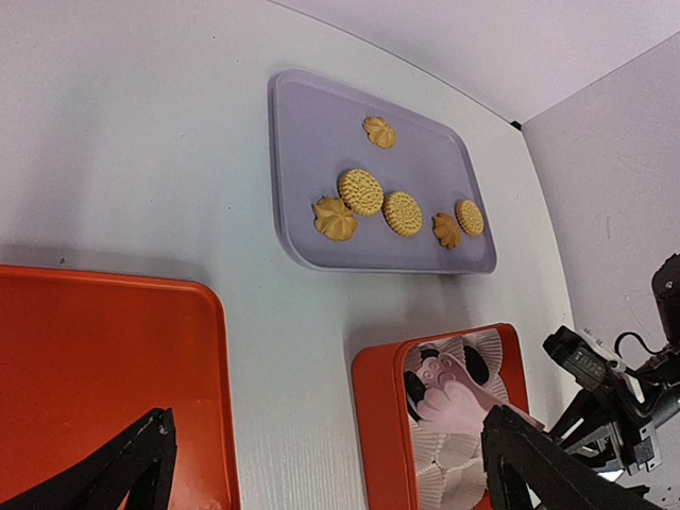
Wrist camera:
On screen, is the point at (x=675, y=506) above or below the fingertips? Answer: below
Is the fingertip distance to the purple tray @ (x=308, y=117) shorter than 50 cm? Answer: yes
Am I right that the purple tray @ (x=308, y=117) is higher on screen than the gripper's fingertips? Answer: yes
